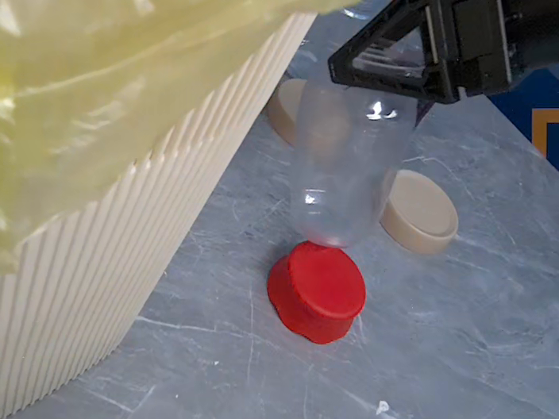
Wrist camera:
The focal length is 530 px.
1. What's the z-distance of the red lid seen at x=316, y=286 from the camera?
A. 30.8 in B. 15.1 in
B. 15.1 in
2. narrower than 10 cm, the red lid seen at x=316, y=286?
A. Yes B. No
A. Yes
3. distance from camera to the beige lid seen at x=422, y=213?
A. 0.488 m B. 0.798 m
A. 0.488 m
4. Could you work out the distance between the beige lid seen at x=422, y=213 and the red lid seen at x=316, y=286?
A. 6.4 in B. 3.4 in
A. 6.4 in
